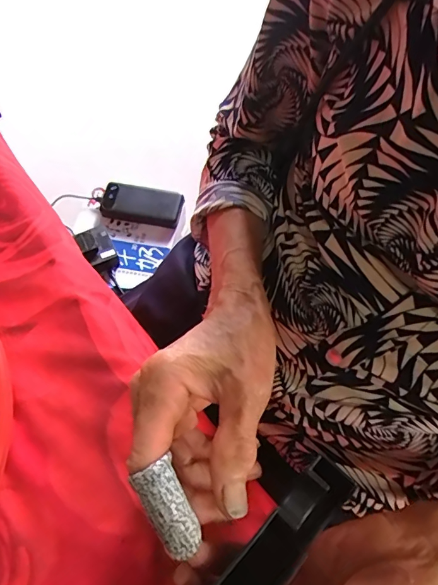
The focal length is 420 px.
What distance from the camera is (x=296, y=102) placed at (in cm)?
32.1

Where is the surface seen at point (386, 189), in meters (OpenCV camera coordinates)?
(0.094, -0.057, 0.237)

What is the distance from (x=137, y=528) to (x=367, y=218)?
0.24m

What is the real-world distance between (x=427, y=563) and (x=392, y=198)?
182 millimetres

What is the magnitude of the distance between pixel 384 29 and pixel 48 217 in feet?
0.99

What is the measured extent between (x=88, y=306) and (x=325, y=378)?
0.625 feet

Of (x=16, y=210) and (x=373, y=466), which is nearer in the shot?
(x=373, y=466)

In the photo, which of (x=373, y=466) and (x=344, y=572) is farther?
(x=373, y=466)

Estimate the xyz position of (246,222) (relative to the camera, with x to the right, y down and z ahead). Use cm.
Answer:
(2.1, -5.4, 32.3)

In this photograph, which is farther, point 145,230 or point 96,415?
point 145,230

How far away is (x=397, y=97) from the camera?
0.715 ft

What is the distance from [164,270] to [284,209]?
0.17 metres

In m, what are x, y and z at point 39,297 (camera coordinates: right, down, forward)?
(-0.141, 0.004, 0.333)

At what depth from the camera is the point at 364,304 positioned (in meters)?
0.27

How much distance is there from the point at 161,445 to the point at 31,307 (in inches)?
7.32

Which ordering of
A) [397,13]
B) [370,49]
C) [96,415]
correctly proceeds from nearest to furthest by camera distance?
[397,13] → [370,49] → [96,415]

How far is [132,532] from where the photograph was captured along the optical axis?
0.27 meters

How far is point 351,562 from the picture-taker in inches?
8.26

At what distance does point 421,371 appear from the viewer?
0.866 feet

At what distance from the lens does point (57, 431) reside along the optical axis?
0.29m

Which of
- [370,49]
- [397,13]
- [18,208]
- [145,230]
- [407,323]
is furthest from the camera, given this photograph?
[145,230]

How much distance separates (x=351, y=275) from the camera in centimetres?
27.5

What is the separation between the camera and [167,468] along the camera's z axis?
0.20m
